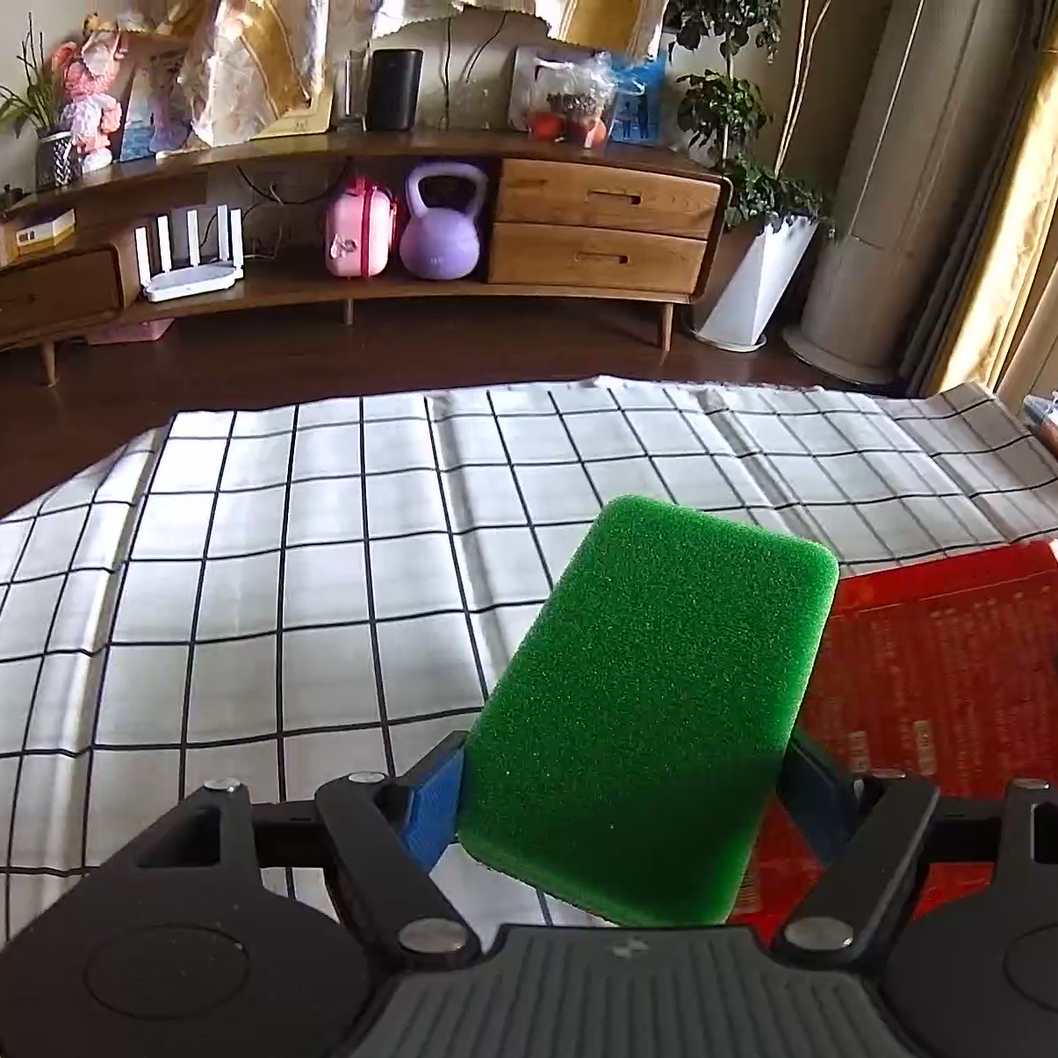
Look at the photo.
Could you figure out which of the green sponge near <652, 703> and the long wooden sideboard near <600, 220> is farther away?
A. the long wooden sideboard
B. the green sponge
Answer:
A
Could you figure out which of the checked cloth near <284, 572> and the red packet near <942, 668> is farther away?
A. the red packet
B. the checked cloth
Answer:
B
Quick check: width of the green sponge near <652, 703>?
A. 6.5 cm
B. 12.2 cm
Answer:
A
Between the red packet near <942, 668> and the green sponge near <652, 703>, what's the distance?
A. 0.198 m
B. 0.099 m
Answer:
B
